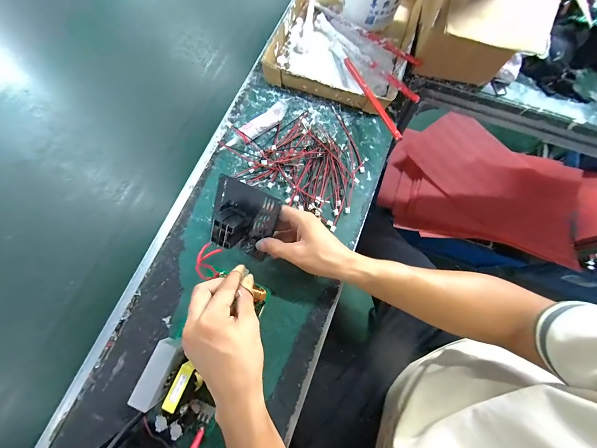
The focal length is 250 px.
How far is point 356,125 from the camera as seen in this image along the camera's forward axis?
44.6 cm

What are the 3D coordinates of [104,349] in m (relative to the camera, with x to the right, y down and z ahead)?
(-0.265, 0.172, 0.343)

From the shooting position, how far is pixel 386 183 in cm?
93.6

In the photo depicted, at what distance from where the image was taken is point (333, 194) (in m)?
0.398

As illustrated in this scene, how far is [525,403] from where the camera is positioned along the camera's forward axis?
242mm

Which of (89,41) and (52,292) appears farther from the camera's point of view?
(89,41)

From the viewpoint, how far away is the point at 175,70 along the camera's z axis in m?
1.456

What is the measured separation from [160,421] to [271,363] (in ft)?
0.448

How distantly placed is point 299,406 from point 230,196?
11.29 inches

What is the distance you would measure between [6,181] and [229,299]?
3.964 ft

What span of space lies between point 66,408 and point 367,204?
0.497m

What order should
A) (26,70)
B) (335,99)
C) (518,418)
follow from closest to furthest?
(518,418)
(335,99)
(26,70)

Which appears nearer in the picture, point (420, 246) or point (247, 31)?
point (420, 246)

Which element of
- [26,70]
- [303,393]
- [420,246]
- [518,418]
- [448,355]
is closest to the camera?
[518,418]

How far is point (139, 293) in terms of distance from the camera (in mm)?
364

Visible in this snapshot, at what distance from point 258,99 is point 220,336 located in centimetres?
39.9

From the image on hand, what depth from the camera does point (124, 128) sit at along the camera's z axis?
1510mm

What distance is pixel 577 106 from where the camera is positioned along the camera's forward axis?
0.453m

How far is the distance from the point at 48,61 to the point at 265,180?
1514 mm

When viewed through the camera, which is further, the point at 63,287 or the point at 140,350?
the point at 63,287

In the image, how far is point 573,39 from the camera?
1.674 ft

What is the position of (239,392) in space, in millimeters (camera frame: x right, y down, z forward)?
(-55, 157, 234)

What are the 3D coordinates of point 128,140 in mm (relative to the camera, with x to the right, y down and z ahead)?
(-1046, -511, 1550)
